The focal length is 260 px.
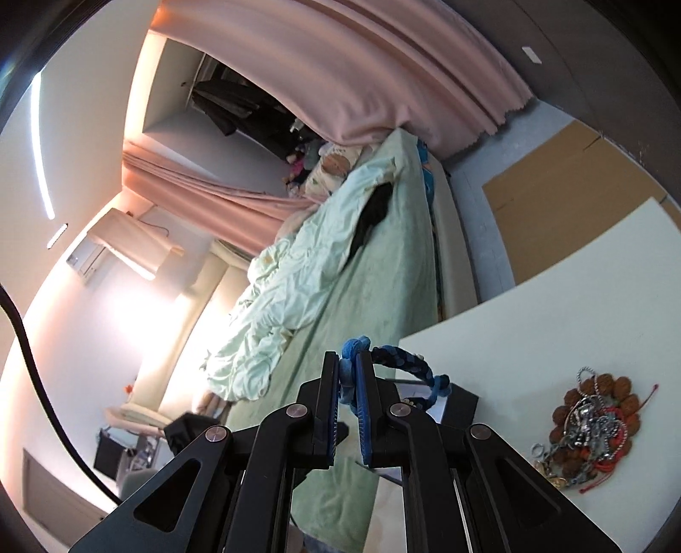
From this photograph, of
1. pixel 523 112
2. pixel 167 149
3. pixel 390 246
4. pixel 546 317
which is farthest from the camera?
pixel 167 149

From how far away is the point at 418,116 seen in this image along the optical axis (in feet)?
3.94

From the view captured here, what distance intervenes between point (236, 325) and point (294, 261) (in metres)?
0.48

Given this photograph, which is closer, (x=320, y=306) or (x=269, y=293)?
(x=320, y=306)

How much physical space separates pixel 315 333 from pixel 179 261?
2.12 metres

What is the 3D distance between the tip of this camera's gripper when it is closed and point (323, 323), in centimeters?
60.9

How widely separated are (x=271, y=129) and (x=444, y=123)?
54.27 inches

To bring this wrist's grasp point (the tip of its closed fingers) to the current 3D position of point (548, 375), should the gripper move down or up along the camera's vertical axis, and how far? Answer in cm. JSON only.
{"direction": "down", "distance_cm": 4.4}

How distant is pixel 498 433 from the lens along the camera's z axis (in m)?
0.20

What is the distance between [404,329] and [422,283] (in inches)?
5.84

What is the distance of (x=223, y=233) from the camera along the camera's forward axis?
88.57 inches

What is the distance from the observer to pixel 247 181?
204.4 centimetres

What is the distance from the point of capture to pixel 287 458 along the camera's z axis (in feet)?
0.20

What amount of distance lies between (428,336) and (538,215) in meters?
0.79

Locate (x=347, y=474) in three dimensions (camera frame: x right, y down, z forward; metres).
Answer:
(0.005, 0.281, 0.337)

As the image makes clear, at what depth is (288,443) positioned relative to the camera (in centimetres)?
6.5

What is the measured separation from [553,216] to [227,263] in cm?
262.2

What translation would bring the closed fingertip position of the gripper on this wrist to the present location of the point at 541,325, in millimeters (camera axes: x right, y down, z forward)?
(209, -2, 92)

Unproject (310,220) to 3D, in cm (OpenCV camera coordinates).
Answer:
(-18.2, -38.7, 135.9)

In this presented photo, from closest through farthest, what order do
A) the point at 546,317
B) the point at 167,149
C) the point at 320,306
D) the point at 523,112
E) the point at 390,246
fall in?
the point at 546,317, the point at 390,246, the point at 320,306, the point at 523,112, the point at 167,149

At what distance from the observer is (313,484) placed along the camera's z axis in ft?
1.27

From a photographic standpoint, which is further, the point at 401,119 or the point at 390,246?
the point at 401,119

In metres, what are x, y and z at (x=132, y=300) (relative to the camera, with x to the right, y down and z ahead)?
(-1.915, 0.067, 1.797)

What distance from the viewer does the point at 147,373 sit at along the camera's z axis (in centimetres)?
159.6

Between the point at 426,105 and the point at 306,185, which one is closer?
the point at 426,105

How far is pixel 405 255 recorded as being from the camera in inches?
23.08

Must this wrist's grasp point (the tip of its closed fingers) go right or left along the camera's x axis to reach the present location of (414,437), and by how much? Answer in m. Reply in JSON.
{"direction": "right", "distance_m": 0.019}
